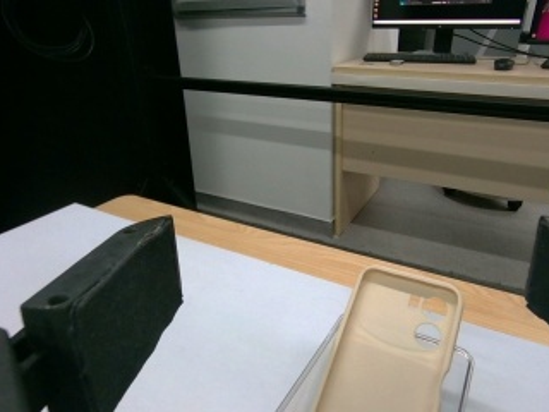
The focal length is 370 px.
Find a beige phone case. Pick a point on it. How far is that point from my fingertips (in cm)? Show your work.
Where the fingertips would meet: pixel (347, 233), depth ~ 11.2 cm
Beige phone case: pixel (398, 332), depth ~ 27.6 cm
Forward = object depth - fingertip depth = 27.6 - 11.2 = 16.4 cm
Right of the fingertips ~ 5.2 cm
Down from the fingertips ~ 8.5 cm
Straight-line distance = sqrt(forward**2 + right**2 + down**2) = sqrt(16.4**2 + 5.2**2 + 8.5**2) = 19.2 cm
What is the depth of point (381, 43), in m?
1.785
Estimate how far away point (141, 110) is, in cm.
145.6
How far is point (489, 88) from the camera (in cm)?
116.1
